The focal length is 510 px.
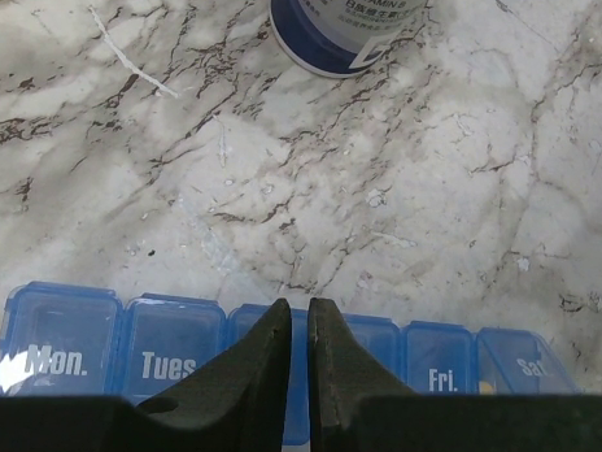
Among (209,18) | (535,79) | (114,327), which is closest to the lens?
(114,327)

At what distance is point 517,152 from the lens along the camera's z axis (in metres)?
0.23

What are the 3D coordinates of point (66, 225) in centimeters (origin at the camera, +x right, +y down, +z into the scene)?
(-7.3, 0.0, 16.2)

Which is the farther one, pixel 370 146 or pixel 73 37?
pixel 370 146

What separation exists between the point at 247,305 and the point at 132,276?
0.04 m

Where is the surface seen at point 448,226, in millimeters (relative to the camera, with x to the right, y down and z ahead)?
(61, 0, 207)

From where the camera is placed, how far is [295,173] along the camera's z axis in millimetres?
192

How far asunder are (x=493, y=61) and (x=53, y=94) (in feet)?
0.62

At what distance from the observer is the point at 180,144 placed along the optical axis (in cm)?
18.1

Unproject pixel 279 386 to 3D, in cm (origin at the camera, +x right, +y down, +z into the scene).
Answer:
(-0.5, 3.7, 11.6)

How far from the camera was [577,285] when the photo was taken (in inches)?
8.67

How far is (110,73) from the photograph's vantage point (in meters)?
0.18

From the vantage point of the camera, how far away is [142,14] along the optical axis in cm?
19.0

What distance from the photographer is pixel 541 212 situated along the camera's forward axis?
22.5cm

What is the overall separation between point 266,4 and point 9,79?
0.10 metres

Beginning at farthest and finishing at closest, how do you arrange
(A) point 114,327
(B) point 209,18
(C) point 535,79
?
(C) point 535,79, (B) point 209,18, (A) point 114,327

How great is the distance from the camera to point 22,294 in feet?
0.43

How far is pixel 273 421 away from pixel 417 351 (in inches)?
2.85

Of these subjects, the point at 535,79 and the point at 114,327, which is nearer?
the point at 114,327

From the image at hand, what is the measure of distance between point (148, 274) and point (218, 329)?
0.03 metres

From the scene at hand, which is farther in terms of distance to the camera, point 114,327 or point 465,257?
point 465,257

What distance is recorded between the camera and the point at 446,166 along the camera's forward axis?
0.21m
